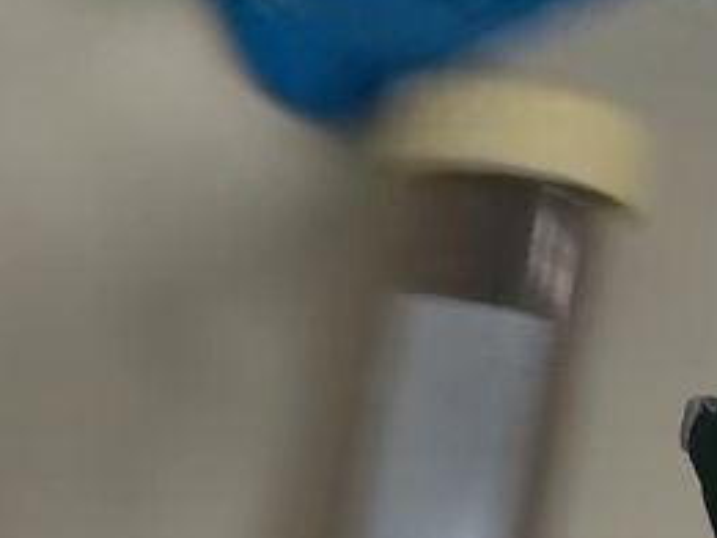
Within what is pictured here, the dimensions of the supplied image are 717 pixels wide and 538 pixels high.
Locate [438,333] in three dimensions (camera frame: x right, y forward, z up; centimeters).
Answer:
(1.0, 13.9, -0.8)

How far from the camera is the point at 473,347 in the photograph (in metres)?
0.14

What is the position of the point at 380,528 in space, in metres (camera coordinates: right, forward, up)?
(0.003, 0.136, -0.033)

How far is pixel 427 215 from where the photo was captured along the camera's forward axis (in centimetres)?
14.4

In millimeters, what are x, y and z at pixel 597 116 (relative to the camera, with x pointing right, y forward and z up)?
(30, 146, 19)

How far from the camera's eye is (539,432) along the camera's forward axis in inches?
5.50

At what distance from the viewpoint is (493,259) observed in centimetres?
14.0

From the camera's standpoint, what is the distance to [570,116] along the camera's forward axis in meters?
0.14

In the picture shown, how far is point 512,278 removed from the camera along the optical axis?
139 mm

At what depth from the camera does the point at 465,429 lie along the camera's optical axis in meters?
0.13

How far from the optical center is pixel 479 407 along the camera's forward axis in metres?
0.14

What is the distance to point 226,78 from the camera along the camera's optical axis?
0.562ft
